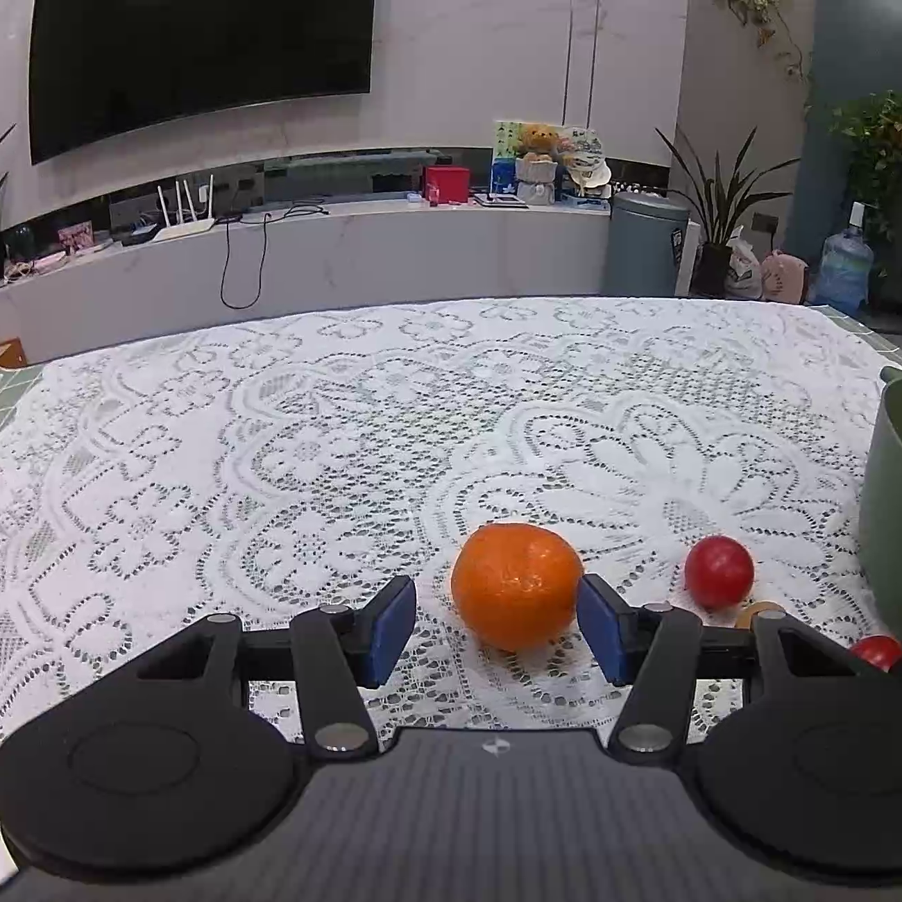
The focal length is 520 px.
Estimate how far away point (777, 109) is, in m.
1.671
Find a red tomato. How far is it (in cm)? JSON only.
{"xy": [718, 565], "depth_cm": 19.1}
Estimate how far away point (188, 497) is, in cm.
23.5
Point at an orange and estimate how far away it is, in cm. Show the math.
Position in the image: (513, 581)
Opposite edges: (501, 649), (527, 524)
Size in the image = sqrt((527 - 501)^2 + (649 - 524)^2) = 128 px
Physical size: about 4.4 cm
Distance from the camera = focal length * physical size / size in the image = 520 * 4.4 / 128 = 17.9 cm
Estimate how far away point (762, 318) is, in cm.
52.3
